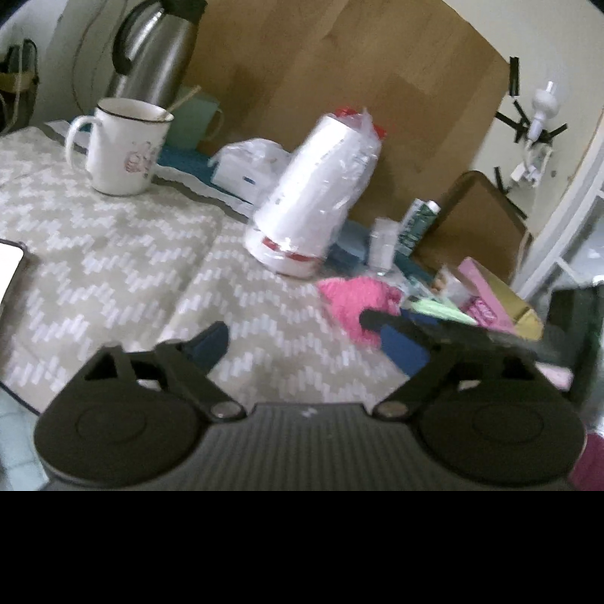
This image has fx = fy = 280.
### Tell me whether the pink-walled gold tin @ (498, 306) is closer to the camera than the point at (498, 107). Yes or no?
Yes

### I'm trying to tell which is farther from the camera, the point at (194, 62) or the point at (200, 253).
point at (194, 62)

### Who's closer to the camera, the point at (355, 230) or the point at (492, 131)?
point at (355, 230)

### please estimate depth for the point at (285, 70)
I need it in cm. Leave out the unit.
42.9

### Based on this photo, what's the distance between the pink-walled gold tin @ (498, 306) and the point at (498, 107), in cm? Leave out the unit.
44.2

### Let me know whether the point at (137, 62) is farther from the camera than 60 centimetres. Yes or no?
No

